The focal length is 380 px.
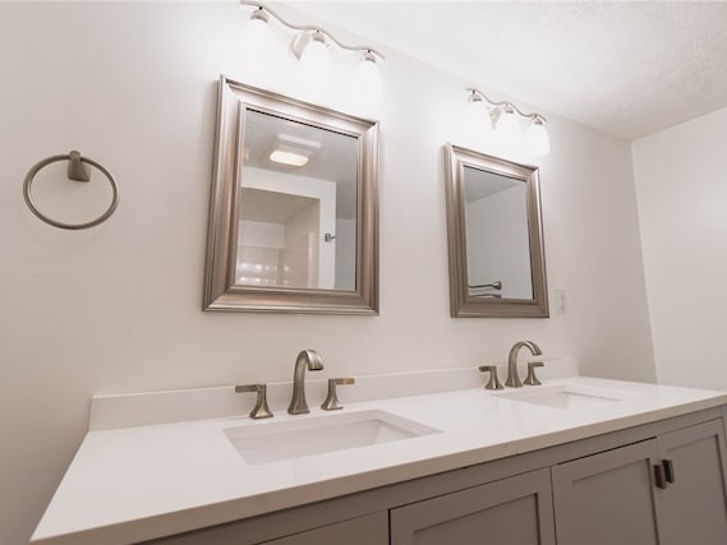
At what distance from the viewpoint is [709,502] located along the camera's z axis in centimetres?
112

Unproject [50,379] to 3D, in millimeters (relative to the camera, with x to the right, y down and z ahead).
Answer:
(-721, 248, 882)

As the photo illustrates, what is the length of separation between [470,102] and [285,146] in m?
0.85

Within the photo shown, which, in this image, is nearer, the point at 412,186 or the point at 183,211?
the point at 183,211

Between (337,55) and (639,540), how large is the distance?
171 cm

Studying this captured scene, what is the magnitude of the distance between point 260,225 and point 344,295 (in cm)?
34

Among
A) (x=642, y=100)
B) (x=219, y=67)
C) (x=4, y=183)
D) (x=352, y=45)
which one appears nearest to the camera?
(x=4, y=183)

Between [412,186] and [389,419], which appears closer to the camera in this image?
[389,419]

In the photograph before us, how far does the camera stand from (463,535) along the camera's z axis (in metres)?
0.70

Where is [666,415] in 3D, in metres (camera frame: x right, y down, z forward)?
(0.85, 0.40, 1.05)

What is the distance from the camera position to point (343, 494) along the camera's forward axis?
0.60 metres

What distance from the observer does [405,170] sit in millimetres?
1458

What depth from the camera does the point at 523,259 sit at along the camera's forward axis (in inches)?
66.5

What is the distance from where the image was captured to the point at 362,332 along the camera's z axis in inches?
49.9

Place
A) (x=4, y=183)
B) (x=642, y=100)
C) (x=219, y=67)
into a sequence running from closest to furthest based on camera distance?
(x=4, y=183)
(x=219, y=67)
(x=642, y=100)

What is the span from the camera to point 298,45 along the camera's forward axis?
126 centimetres

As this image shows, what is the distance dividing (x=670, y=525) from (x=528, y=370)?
24.6 inches

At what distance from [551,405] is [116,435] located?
142cm

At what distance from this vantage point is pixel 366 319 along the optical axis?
1283 millimetres

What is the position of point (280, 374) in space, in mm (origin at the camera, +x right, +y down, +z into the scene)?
(-246, 303, 1124)

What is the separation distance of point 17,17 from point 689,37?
86.1 inches

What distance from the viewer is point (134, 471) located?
2.09 feet
